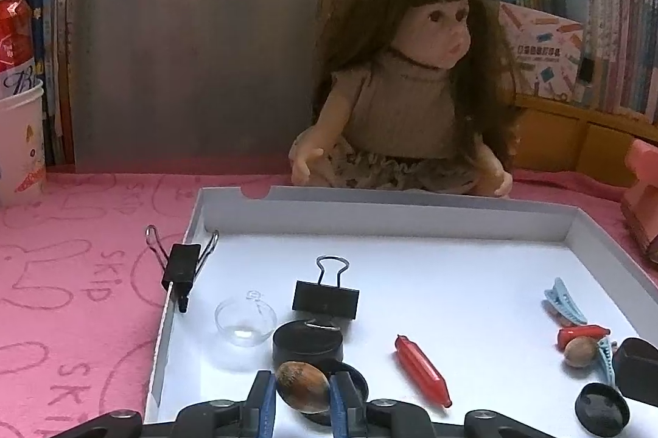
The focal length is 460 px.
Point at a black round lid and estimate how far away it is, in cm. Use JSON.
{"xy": [309, 341], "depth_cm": 21.3}
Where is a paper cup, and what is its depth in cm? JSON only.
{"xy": [7, 149], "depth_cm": 31.0}
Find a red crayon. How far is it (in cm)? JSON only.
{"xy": [422, 369], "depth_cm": 21.2}
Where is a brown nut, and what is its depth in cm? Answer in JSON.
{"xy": [304, 384], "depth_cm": 15.2}
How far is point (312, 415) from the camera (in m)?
0.192
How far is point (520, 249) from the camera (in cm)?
32.9
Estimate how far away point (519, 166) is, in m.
0.461
